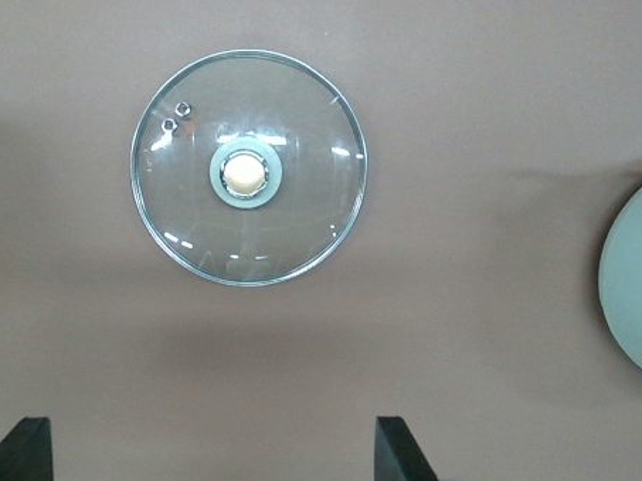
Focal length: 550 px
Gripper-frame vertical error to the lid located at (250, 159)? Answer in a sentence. Shift 8.9 centimeters up.
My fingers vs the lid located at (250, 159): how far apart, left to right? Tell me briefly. About 1.0 centimeters to the right.
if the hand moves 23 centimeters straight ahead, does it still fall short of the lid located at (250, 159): yes
